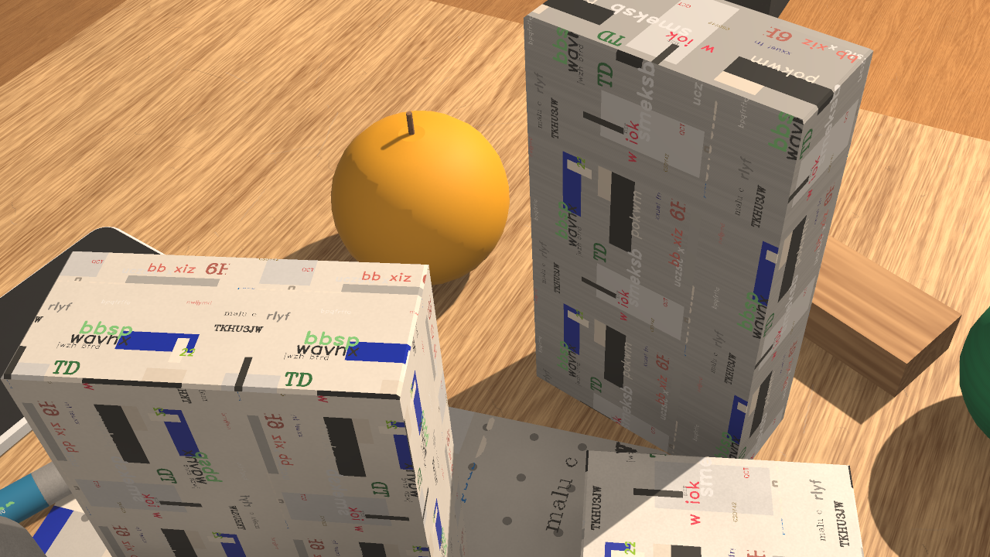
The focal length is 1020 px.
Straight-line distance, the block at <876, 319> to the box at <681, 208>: 143 mm.
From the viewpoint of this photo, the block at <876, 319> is 406 mm away.
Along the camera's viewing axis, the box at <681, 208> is 306 mm out.
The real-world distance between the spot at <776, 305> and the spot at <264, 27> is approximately 414 mm.
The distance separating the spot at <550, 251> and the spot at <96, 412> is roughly 177 mm.
